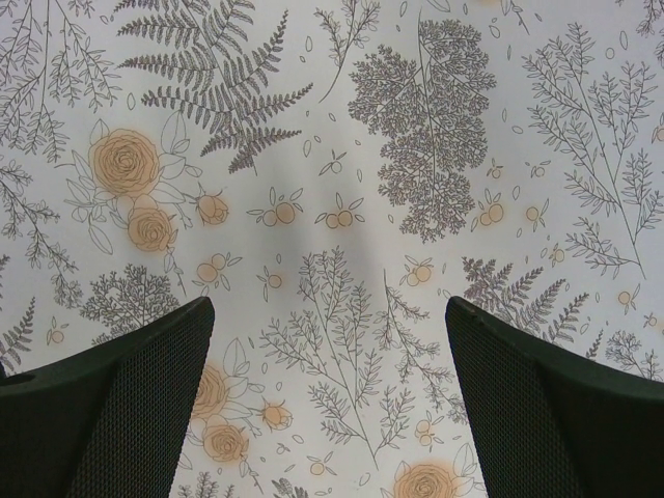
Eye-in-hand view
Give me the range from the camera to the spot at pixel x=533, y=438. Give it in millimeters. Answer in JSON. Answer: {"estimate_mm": 84}
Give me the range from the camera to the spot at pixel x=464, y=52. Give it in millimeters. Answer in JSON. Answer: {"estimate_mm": 243}
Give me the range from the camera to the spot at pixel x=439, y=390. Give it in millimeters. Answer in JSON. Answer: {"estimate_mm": 272}
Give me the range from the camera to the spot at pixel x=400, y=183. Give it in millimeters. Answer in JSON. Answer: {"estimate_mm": 251}
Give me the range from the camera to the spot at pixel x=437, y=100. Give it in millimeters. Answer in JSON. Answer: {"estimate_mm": 246}
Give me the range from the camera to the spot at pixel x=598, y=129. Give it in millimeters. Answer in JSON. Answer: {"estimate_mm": 254}
